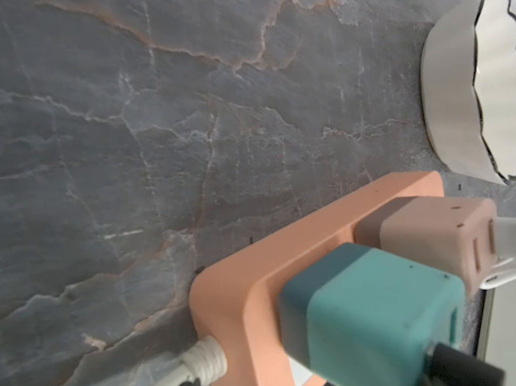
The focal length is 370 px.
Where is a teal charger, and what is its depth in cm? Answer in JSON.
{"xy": [370, 305], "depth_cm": 10.2}
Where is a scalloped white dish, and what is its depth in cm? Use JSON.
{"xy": [472, 66], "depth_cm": 23.2}
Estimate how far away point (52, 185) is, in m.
0.102
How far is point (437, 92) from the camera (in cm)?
25.7
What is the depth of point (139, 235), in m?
0.119
